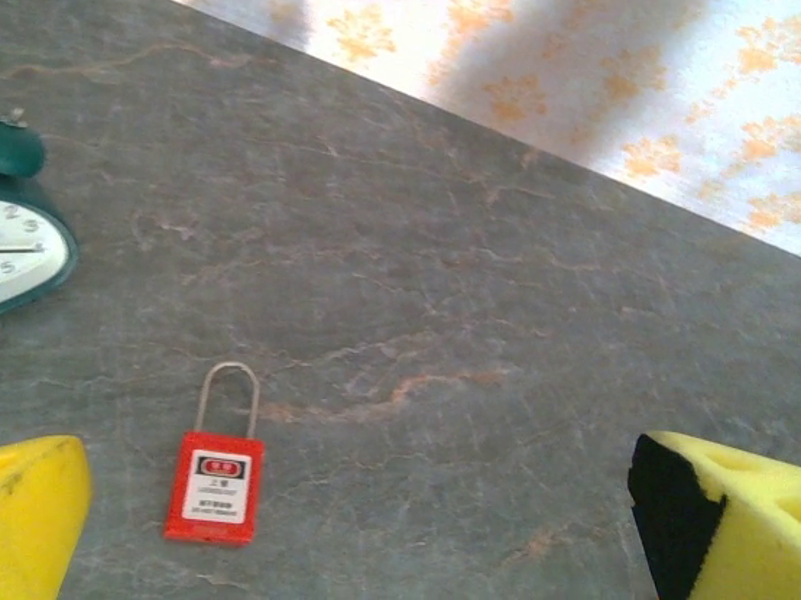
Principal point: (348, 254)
Estimate the small red padlock's position minus the fingertip point, component-wise along the camera axes x right, y down, z forward, in millimeters.
[-62, 73, 167]
